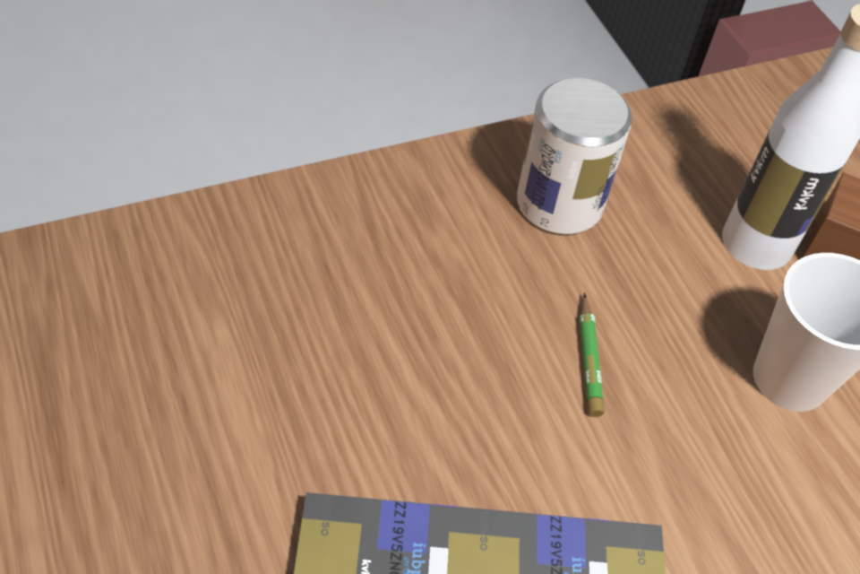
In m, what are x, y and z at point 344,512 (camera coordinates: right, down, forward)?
(-0.056, 0.147, 0.668)

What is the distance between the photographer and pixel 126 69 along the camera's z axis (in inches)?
87.15

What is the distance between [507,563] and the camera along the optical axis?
655 millimetres

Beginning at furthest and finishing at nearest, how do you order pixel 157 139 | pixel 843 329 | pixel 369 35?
pixel 369 35 → pixel 157 139 → pixel 843 329

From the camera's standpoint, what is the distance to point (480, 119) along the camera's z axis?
220.2cm

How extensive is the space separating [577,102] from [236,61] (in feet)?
5.289

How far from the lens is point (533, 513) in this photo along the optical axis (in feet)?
2.225

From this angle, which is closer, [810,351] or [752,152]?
[810,351]

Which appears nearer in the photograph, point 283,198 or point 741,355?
point 741,355

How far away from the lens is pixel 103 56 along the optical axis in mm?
2234

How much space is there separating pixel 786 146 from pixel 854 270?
0.101m

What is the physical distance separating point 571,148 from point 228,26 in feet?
5.680

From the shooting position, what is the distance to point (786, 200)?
0.773 metres

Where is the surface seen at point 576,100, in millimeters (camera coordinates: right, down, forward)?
(112, -143, 781)

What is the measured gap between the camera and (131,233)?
0.811m

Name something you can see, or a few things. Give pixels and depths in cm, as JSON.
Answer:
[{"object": "marker", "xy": [591, 360], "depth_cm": 75.6}, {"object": "bottle", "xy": [799, 159], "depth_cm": 74.1}]

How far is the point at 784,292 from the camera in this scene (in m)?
0.694

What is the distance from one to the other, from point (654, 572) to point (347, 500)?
205 millimetres
